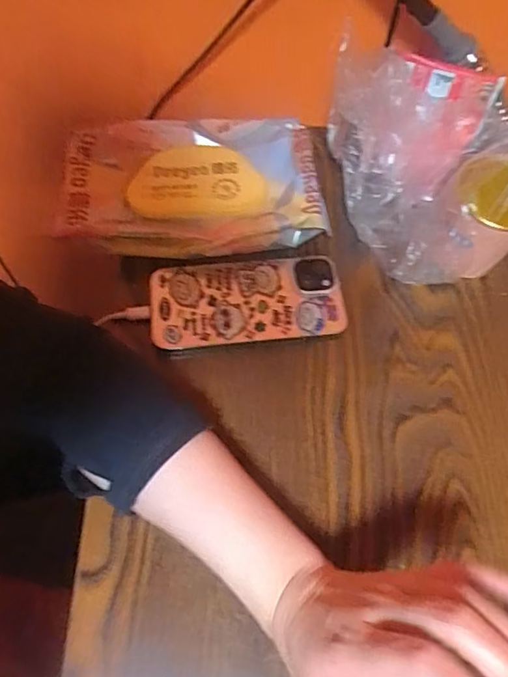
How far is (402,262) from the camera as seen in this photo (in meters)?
0.419

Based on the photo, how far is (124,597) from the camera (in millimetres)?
319

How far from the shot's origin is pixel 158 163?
1.438ft

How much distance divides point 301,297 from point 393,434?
0.414ft

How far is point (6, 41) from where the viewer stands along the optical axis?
0.421m

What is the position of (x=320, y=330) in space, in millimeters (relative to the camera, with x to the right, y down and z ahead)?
(51, -6, 401)

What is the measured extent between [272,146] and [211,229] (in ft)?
0.325

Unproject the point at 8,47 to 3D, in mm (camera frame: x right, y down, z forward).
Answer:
(-201, -238, 428)

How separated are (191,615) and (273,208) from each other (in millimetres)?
299

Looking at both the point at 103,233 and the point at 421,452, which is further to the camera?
the point at 103,233

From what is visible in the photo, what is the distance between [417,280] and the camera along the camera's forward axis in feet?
1.377

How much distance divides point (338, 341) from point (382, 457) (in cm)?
9.3

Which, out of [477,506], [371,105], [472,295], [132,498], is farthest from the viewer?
[472,295]

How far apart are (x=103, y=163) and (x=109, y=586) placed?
32.4cm

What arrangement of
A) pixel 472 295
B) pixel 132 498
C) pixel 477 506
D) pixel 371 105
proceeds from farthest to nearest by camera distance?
pixel 472 295, pixel 371 105, pixel 477 506, pixel 132 498

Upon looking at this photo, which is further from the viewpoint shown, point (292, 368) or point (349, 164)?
point (349, 164)

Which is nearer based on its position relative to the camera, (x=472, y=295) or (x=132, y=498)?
(x=132, y=498)

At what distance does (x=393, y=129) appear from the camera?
0.405 m

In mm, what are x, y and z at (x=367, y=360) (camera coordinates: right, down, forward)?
(88, 17, 402)

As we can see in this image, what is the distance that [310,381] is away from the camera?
0.390 metres

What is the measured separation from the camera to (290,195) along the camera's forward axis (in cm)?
42.7

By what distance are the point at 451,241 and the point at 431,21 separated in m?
0.178

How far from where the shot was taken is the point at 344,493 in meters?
0.352
